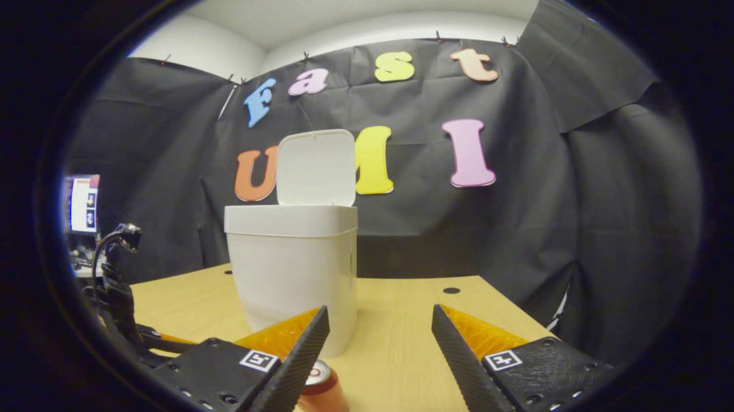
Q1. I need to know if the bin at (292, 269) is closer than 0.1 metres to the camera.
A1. No

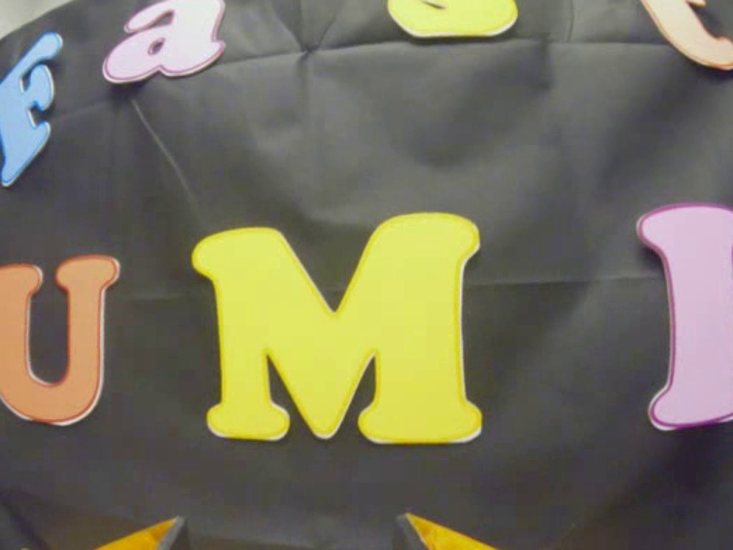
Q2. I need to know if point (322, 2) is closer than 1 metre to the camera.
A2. Yes

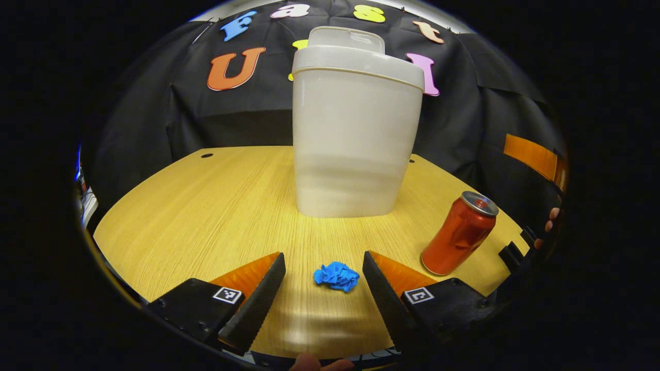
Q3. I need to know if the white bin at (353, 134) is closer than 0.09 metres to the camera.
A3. No

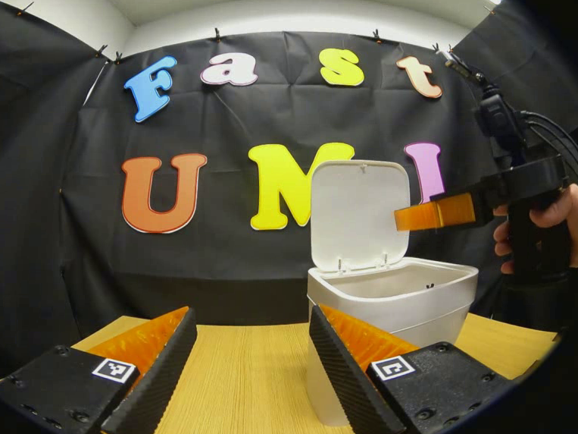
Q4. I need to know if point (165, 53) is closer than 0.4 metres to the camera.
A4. No

